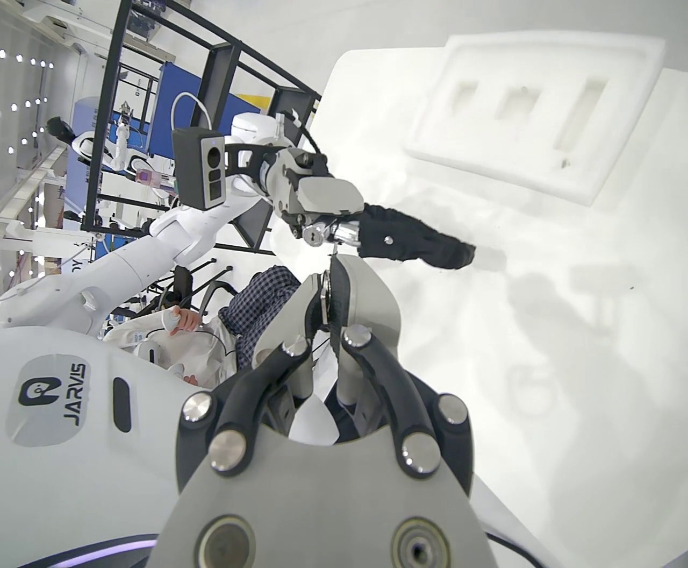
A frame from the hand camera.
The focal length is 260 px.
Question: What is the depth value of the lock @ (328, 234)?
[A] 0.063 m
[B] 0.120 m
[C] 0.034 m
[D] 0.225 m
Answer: D

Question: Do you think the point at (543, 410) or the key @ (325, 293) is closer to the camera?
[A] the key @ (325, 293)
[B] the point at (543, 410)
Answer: A

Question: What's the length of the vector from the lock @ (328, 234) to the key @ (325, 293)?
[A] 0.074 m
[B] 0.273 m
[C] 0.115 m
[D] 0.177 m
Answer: C

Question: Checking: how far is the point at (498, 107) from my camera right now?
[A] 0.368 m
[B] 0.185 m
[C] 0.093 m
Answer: A

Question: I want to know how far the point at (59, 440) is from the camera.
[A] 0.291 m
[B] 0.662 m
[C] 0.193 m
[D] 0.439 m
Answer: C

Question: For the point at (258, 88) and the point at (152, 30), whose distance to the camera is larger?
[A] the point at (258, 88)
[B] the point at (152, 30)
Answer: B

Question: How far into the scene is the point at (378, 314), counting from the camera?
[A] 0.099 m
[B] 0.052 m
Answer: A

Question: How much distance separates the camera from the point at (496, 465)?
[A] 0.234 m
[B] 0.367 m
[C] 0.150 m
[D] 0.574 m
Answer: B

